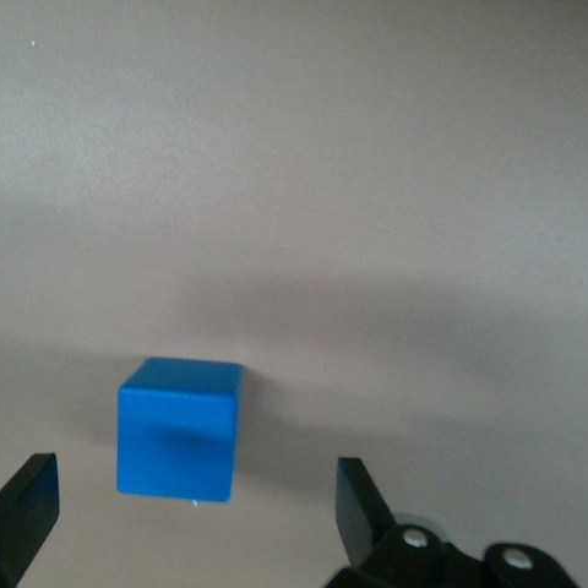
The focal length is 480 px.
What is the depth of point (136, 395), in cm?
20.1
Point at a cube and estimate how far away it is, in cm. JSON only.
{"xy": [178, 428], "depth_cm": 20.2}
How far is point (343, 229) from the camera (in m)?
0.229
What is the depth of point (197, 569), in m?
0.262
